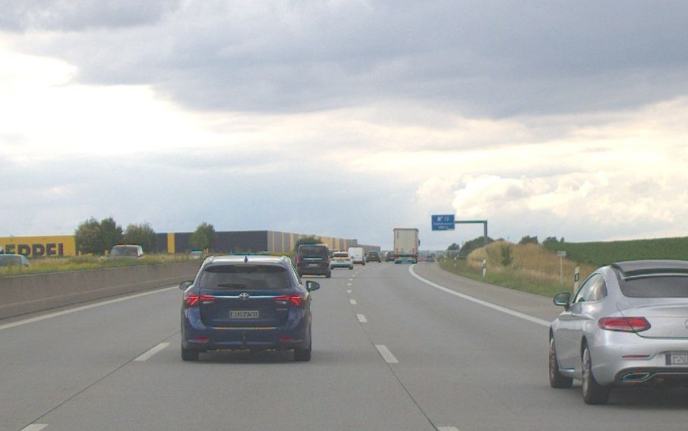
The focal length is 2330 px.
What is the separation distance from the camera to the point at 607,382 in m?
23.7

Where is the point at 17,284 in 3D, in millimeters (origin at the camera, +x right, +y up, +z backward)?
(-7142, -1505, -50949)

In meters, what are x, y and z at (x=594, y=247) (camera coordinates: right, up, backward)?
(8.01, -1.01, -74.80)

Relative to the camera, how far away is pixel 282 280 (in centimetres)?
2949

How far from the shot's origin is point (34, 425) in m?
20.1

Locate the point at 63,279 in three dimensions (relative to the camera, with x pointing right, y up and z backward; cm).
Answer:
(-719, -161, -5961)

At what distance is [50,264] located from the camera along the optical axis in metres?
60.6

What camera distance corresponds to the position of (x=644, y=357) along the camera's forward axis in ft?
69.3

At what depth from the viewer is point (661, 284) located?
71.4 feet

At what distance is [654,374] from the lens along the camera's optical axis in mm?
20997

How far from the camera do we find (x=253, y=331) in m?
29.5

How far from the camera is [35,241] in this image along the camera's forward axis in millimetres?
59960
